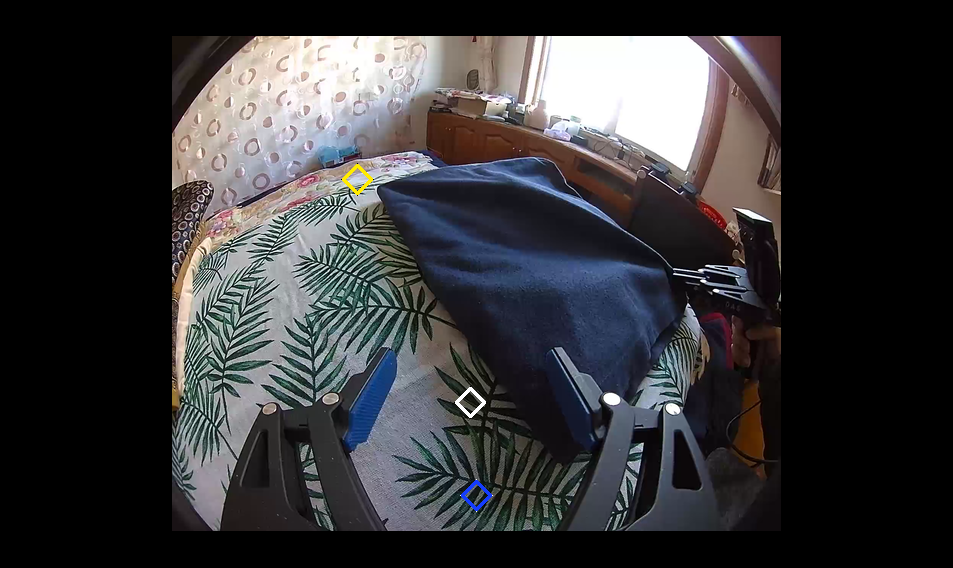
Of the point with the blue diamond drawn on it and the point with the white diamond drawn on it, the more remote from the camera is the point with the white diamond drawn on it.
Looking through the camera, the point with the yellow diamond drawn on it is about 925 mm away.
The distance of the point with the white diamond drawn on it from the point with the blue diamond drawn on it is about 58 mm.
